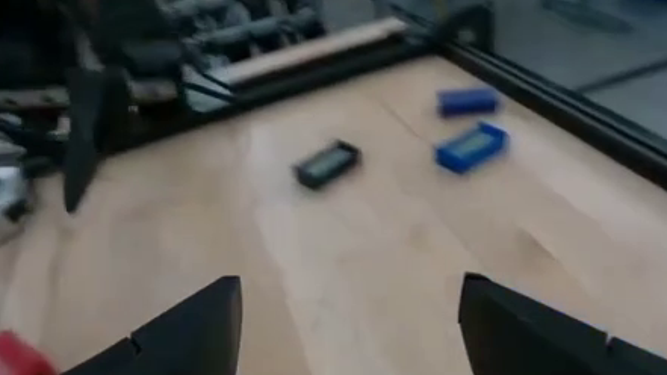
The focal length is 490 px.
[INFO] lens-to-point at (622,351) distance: 70 mm
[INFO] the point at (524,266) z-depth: 345 mm
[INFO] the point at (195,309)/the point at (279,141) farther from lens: The point at (279,141)
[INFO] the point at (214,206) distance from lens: 463 mm
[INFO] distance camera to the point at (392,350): 306 mm
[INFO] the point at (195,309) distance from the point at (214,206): 392 mm
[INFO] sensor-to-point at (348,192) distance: 447 mm
